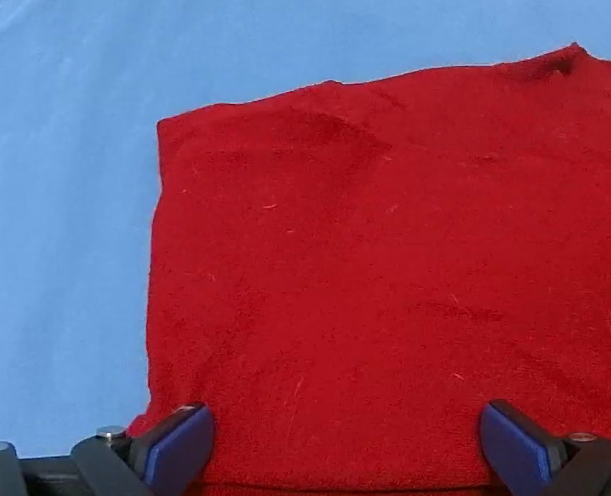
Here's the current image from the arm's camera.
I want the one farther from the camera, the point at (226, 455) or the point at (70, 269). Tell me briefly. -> It's the point at (70, 269).
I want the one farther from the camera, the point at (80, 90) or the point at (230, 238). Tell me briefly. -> It's the point at (80, 90).
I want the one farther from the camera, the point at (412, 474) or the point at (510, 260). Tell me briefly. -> It's the point at (510, 260).
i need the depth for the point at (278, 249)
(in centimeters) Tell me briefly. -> The camera is 18.0 cm from the point at (278, 249).
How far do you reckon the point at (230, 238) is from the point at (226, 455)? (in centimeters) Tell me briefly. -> 7.6 cm
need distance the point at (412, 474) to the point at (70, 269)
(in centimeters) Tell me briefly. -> That's roughly 13.6 cm.
